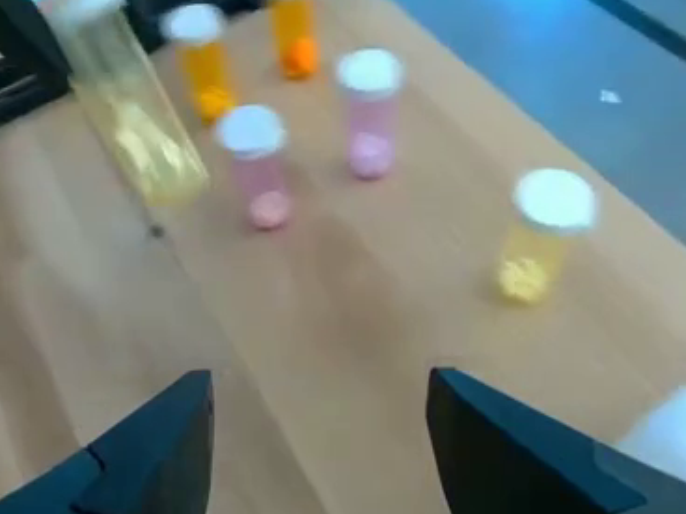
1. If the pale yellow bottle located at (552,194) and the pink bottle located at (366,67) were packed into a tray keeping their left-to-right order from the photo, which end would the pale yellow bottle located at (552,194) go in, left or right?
right
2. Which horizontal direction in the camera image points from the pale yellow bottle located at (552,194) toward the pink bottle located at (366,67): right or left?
left
